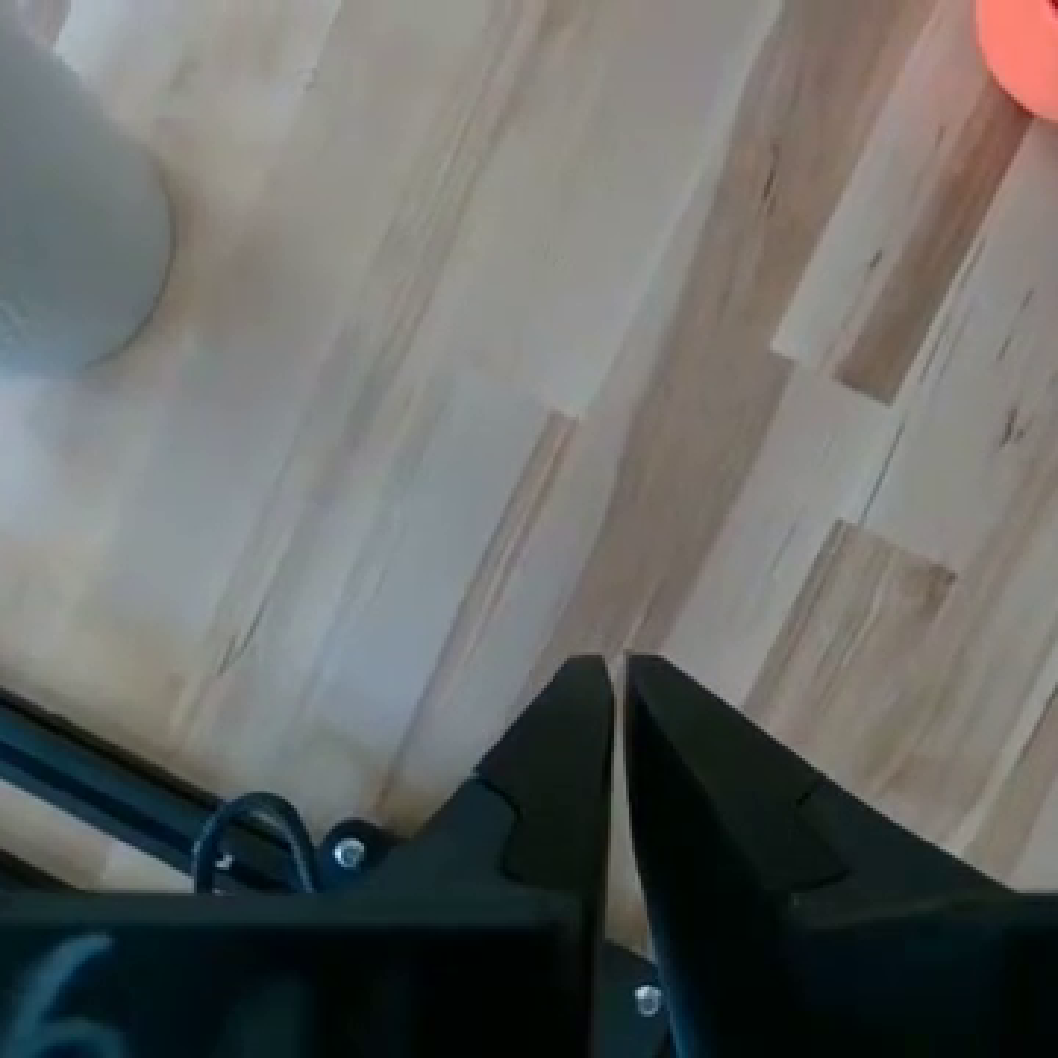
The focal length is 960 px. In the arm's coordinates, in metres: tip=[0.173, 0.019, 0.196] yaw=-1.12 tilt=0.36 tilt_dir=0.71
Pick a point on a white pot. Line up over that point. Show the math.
White pot: at (10, 283)
Spot straight below the gripper: (628, 591)
Gap right in the picture ≈ -0.154 m
Gap up in the picture ≈ 0.082 m
Picture right, in the arm's axes = (cos(yaw), sin(yaw)) = (cos(-1.12), sin(-1.12)) = (0.436, -0.900)
Picture up, in the arm's axes = (-sin(yaw), cos(yaw)) = (0.900, 0.436)
Move = gap right · picture right + gap up · picture up = -0.154 · (0.436, -0.900) + 0.082 · (0.900, 0.436) = (0.007, 0.174) m
Goal = tip + move = (0.173, 0.019) + (0.007, 0.174) = (0.180, 0.193) m
Length of the move = √(0.007² + 0.174²) = 0.174 m
Lined up before the move (within 0.02 m)? 0.174 ≥ 0.02, so no
